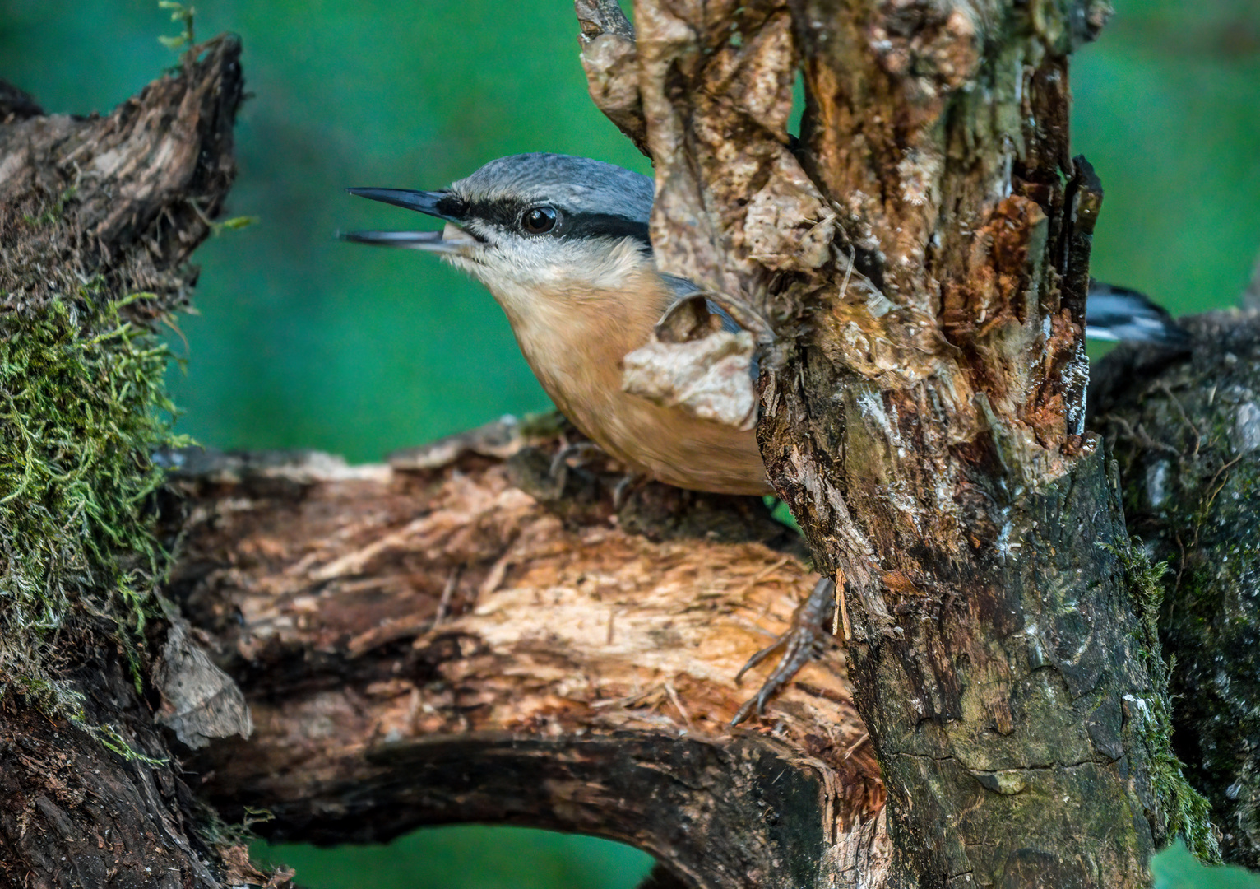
the nuthatch range from camera = 20.6 cm
the nuthatch at <613, 312> to point <354, 304> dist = 8.1 cm
deeper of point <937, 253> and point <275, 692> = point <275, 692>
farther one between point <199, 81> and point <354, 304> = point <354, 304>
real distance point <937, 253> to point <275, 692> = 13.2 cm
